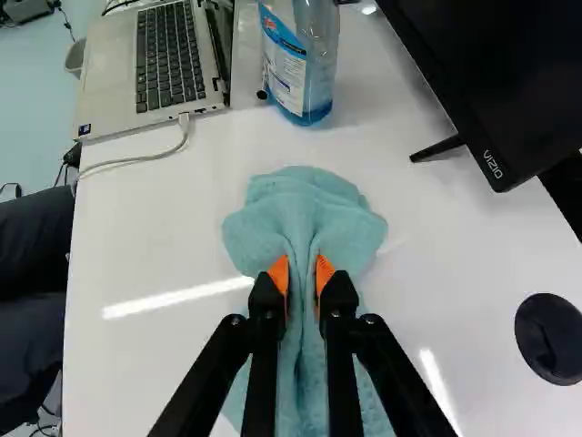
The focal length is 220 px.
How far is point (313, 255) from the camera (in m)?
0.173
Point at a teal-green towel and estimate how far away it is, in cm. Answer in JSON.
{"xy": [302, 213], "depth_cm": 19.1}
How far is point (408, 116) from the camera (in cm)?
32.0
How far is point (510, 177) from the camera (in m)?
0.210
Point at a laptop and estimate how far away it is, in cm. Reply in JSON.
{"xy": [156, 64], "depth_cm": 34.7}
